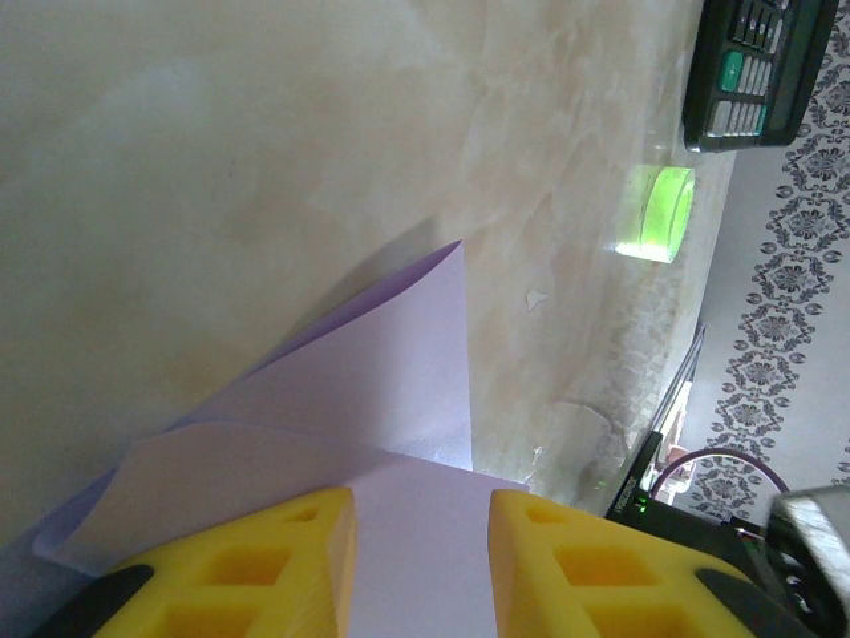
**Question:** Would the paper located at (385,386) remain out ahead of the end effector after it moves 0.03 m forward? Format: JSON
**Answer:** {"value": false}

**Question:** Are you pointing at the paper located at (385,386) closely enough that the miss is under 0.04 m? Format: JSON
**Answer:** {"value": true}

